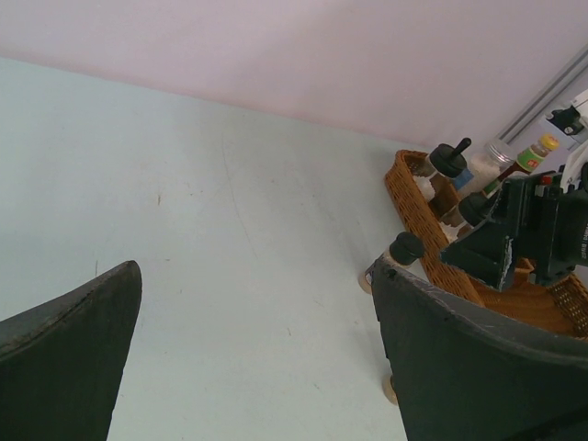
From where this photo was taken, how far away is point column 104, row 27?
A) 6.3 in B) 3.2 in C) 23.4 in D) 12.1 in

C

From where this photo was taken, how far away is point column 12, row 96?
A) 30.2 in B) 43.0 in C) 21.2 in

C

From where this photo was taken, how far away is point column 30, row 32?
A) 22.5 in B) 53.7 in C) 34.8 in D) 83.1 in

A

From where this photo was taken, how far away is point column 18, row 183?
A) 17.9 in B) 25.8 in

A

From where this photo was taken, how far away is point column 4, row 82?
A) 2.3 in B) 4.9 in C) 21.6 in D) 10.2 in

C

